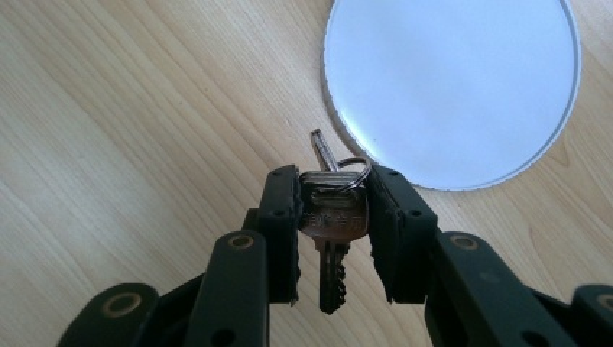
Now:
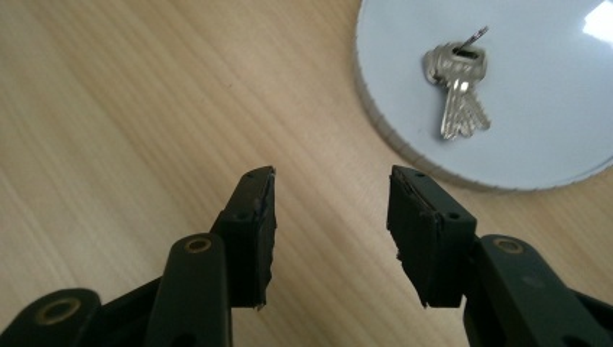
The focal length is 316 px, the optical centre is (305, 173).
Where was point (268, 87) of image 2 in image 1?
[242, 91]
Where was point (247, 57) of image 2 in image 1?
[222, 60]
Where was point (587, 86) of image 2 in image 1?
[517, 101]
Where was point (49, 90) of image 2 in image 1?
[24, 88]
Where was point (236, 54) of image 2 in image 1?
[210, 56]
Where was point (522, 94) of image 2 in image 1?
[464, 107]
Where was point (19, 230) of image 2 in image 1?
[19, 224]
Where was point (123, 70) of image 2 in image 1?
[99, 69]
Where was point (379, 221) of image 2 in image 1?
hidden
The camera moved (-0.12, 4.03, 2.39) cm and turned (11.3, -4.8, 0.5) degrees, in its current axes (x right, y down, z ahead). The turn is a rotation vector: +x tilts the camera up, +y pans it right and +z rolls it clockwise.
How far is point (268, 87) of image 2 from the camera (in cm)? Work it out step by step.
Same point in image 1: (242, 91)
Lens distortion: small
Corrected for the turn = (242, 91) rotated by (-11.3, 4.8, -0.5) degrees = (270, 156)
Shift in y = 156 - 87 = 69 px
Pixels from centre = 156 - 173 = -17 px
Depth = (focal length · move down - pixels from centre · move ahead) / shift = (316 · 4.03 - (-17) · 2.39) / 69 = (1273.48 - (-40.63)) / 69 = 1314.11 / 69 = 19.0 cm
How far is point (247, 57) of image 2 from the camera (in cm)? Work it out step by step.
Same point in image 1: (222, 60)
Lens distortion: small
Corrected for the turn = (222, 60) rotated by (-11.3, 4.8, -0.5) degrees = (252, 128)
Shift in y = 128 - 57 = 71 px
Pixels from centre = 128 - 173 = -45 px
Depth = (focal length · move down - pixels from centre · move ahead) / shift = (316 · 4.03 - (-45) · 2.39) / 71 = (1273.48 - (-107.55)) / 71 = 1381.03 / 71 = 19.5 cm
